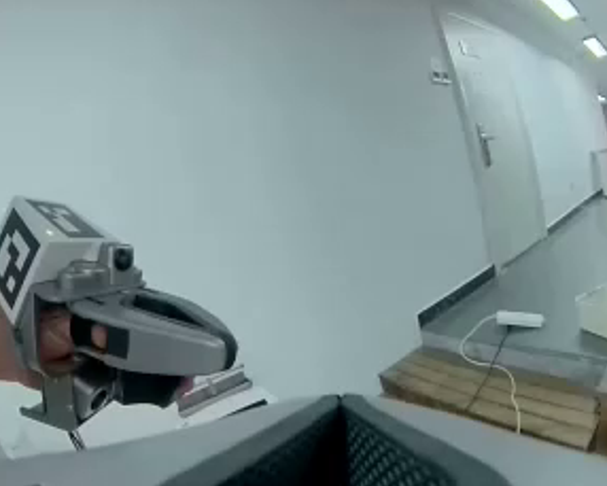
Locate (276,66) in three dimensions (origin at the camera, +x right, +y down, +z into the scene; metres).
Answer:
(-0.138, -0.817, 1.387)

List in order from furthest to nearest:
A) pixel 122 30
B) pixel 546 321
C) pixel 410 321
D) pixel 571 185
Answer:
pixel 571 185
pixel 410 321
pixel 546 321
pixel 122 30

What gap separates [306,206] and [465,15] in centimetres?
237.7

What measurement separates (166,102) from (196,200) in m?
0.41

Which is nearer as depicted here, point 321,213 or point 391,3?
point 321,213

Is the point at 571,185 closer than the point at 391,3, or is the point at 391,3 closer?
the point at 391,3

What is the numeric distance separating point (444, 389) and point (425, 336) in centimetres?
45.0

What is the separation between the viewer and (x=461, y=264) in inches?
76.43

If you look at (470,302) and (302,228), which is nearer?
(302,228)

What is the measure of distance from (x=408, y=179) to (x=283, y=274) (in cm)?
92.4

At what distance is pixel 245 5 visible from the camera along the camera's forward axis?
52.00 inches

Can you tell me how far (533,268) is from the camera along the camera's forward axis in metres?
2.02

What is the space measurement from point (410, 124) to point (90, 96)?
1.62 m

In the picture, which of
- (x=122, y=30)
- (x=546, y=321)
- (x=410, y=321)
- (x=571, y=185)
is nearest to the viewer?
(x=122, y=30)

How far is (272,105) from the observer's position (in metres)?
1.38

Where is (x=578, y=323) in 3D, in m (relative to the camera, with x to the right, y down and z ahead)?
(1.290, 0.391, 1.164)

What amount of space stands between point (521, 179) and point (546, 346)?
73.55 inches

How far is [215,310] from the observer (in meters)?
1.24

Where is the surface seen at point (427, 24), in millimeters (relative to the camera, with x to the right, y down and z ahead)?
(854, -1591, 1927)

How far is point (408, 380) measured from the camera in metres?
1.44

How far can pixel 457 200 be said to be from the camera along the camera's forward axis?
1.95m

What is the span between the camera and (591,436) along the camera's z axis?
0.69 meters

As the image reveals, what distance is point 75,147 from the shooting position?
3.363 ft
